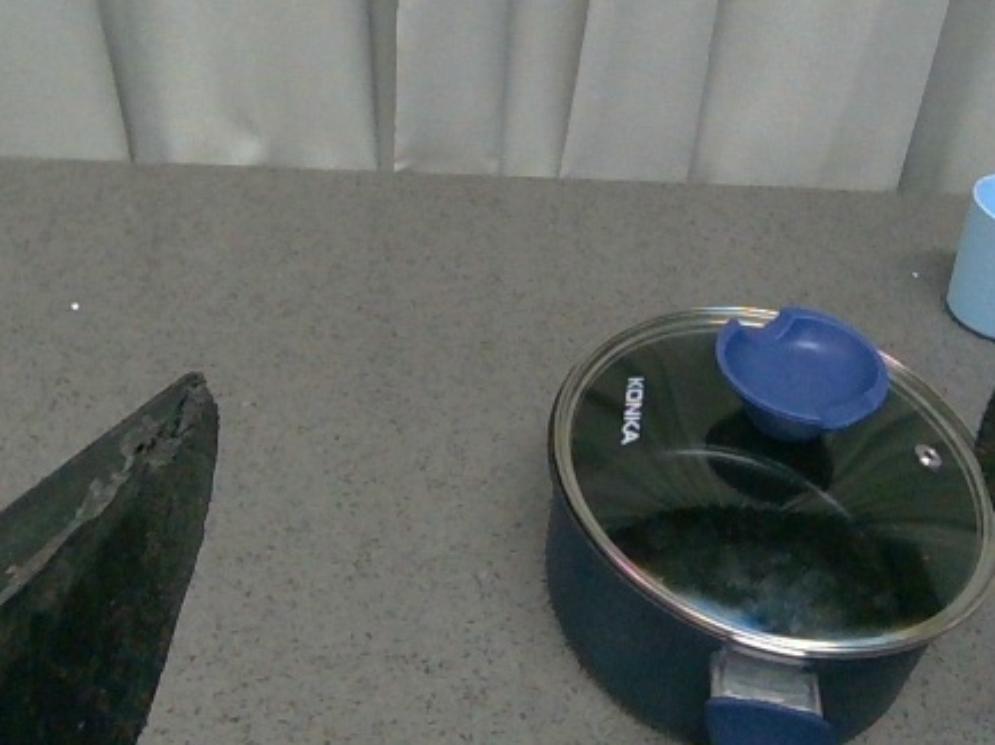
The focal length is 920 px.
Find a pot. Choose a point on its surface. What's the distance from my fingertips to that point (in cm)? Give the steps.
Where the fingertips would meet: at (597, 407), depth ≈ 10.2 cm
Pot: at (753, 583), depth ≈ 30.8 cm
Ahead = object depth - fingertip depth = 30.8 - 10.2 = 20.6 cm
Right of the fingertips ≈ 7.4 cm
Down from the fingertips ≈ 9.7 cm
Straight-line distance = √(ahead² + right² + down²) = √(20.6² + 7.4² + 9.7²) = 23.9 cm
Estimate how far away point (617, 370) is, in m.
0.389
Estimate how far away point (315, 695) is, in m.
0.351
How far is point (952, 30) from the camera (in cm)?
67.7
